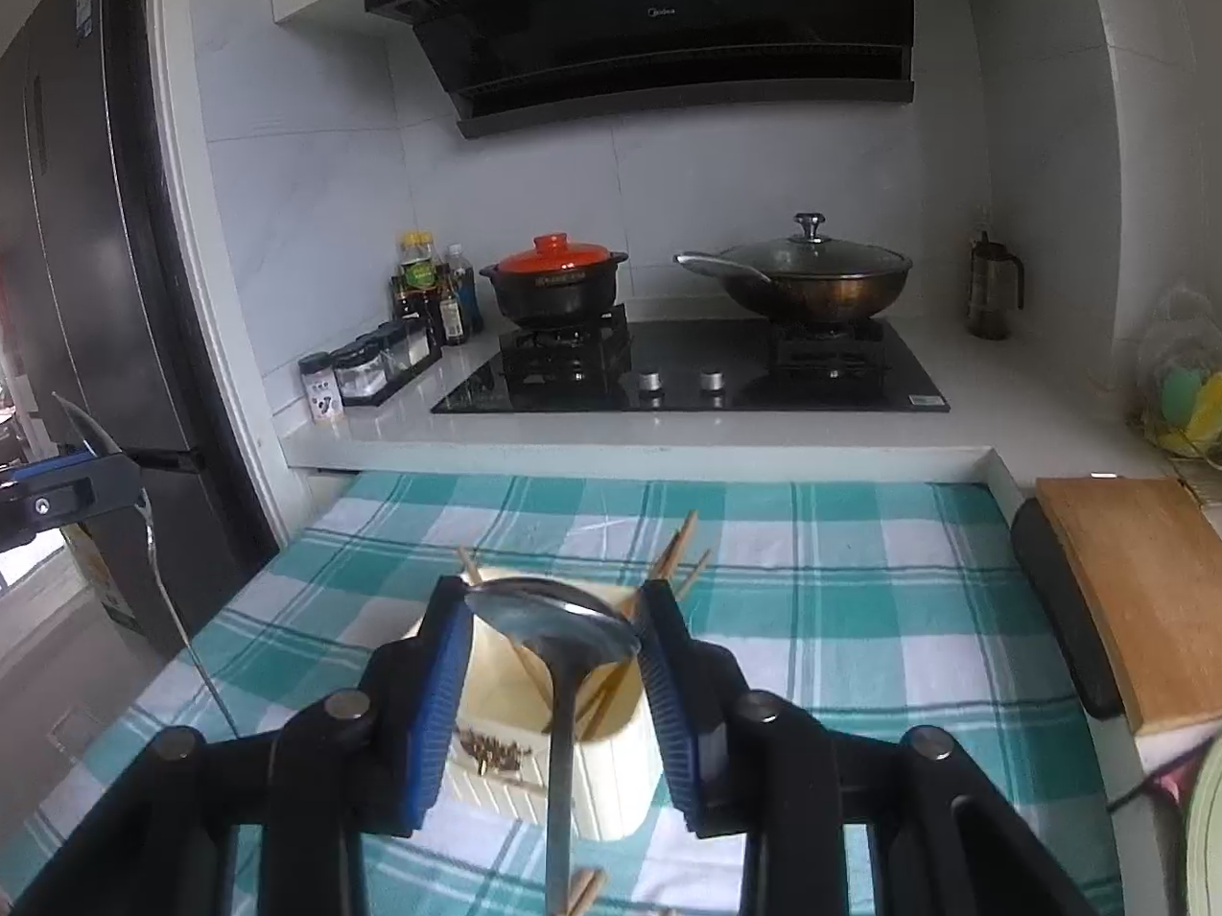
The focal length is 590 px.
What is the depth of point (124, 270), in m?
0.80
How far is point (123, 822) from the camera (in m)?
0.04
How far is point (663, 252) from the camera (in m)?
1.16
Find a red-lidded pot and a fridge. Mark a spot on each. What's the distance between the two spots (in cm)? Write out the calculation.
Red-lidded pot: at (562, 281), depth ≈ 90.1 cm
Fridge: at (57, 307), depth ≈ 94.4 cm
Difference across the image ≈ 111.5 cm
Depth difference = 94.4 - 90.1 = 4.3 cm
Straight-line distance = √(difference across the image² + depth difference²) = √(111.5² + 4.3²) = 111.6 cm
